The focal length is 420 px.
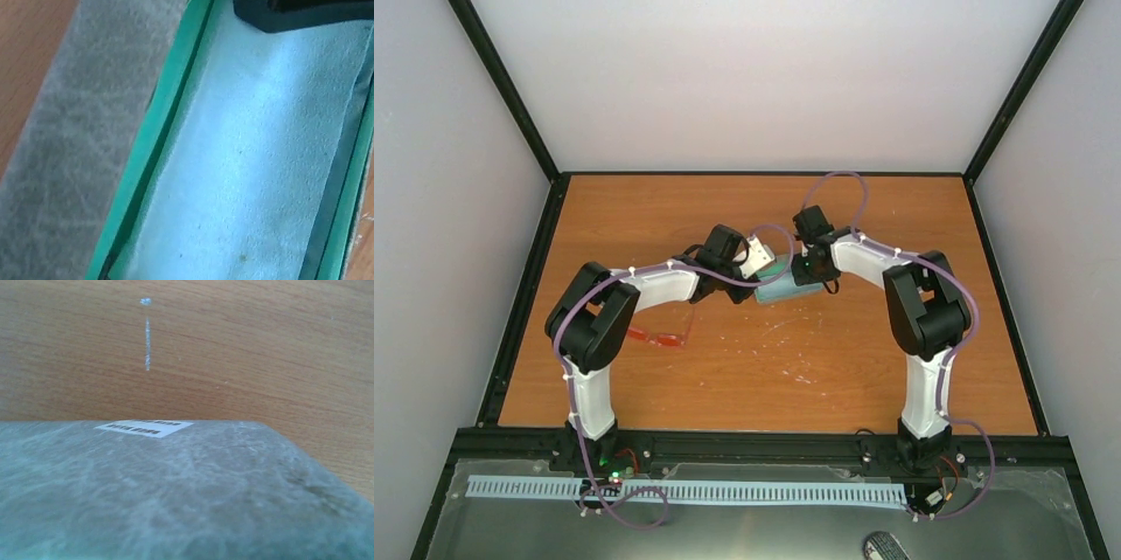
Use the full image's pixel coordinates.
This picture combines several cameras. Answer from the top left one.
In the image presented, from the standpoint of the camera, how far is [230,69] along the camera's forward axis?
15.1 cm

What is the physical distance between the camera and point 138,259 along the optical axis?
5.06 inches

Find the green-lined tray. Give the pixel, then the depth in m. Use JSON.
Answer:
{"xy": [164, 131], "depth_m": 0.140}

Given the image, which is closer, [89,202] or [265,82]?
[89,202]

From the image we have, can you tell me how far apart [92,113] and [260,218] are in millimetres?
87

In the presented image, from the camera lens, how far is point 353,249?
13.6 centimetres

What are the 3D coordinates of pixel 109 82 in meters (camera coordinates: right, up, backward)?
(-0.012, 0.009, -0.065)

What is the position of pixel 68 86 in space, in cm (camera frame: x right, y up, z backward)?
(-1.8, 0.8, -6.4)

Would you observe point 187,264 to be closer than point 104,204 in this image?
No

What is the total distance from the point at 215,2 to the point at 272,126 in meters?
0.050

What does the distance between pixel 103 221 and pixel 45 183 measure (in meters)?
0.010

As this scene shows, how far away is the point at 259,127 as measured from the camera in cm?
14.6

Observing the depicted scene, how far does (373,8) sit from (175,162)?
2.79 inches

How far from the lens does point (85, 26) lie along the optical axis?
0.067 metres

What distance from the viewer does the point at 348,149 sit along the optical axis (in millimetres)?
140

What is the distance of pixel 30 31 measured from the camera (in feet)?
0.539

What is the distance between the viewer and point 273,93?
15.0 cm

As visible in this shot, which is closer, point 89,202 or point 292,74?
point 89,202
